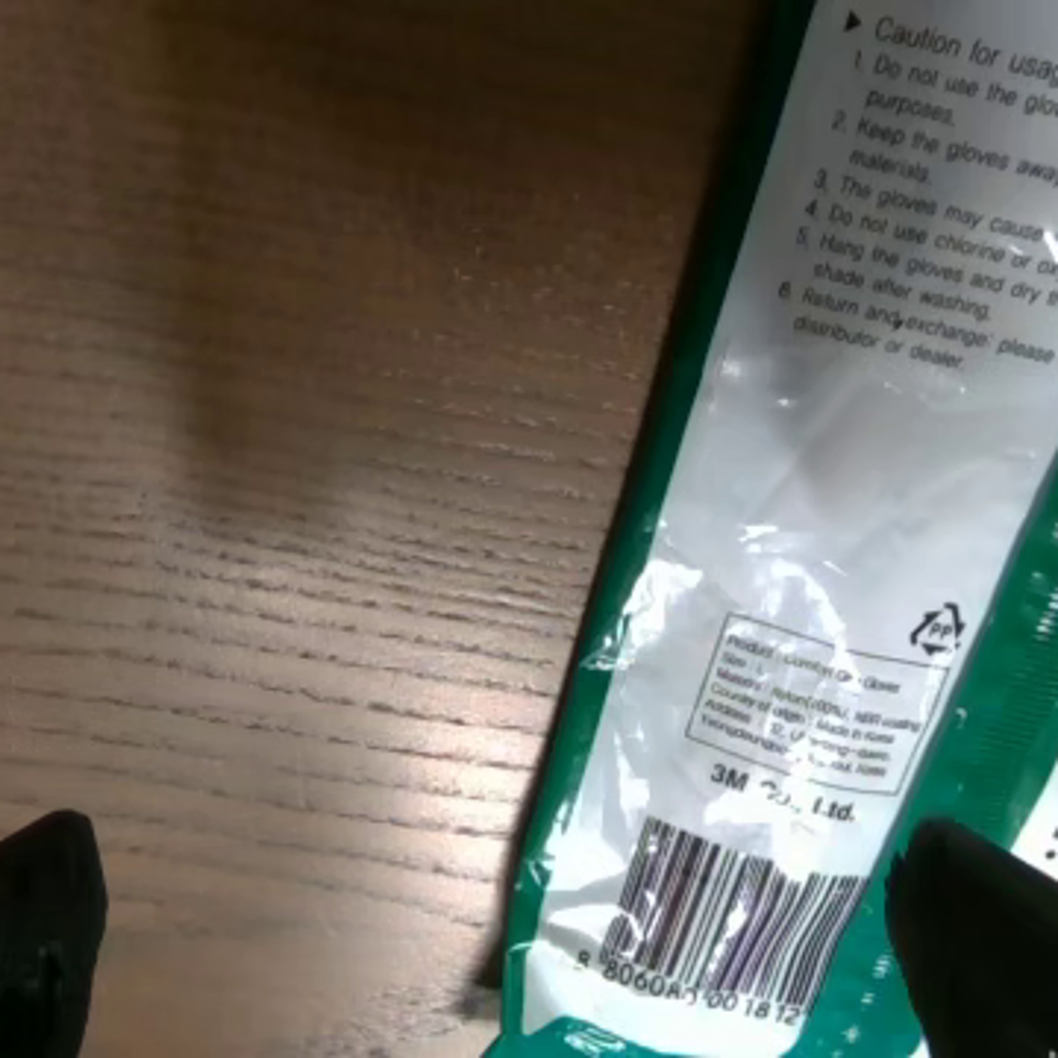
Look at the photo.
Give me the width of the barcode, please.
~3.5 cm

